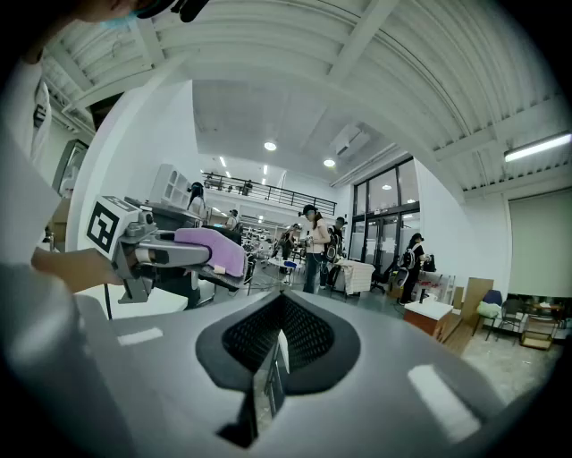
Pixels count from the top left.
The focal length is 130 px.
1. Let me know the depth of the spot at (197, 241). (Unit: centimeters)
18.3
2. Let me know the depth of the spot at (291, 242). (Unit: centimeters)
407.5
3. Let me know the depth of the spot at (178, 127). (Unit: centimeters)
195.1
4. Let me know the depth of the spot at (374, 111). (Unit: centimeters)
99.9
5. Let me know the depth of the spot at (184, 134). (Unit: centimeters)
225.0
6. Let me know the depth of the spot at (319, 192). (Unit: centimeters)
710.6
